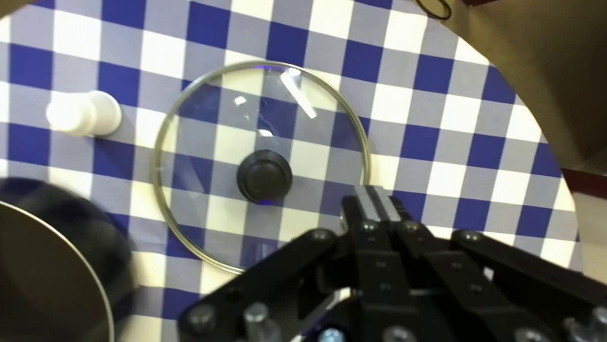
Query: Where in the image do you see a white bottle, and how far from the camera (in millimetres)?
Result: (90, 113), 332 mm
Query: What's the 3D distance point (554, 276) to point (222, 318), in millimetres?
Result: 95
